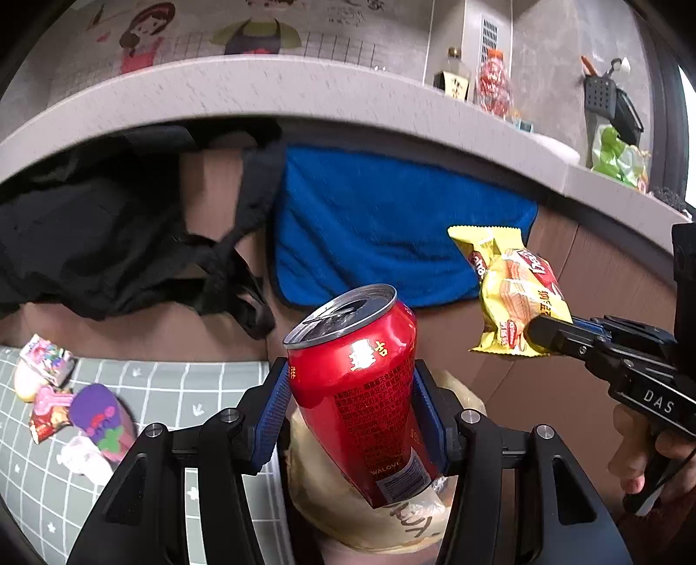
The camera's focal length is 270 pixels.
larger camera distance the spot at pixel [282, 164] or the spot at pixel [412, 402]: The spot at pixel [282, 164]
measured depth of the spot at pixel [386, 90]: 0.178 m
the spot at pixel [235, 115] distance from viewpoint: 0.166 m
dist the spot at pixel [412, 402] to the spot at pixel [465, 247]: 0.118 m
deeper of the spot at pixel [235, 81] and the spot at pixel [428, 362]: The spot at pixel [428, 362]
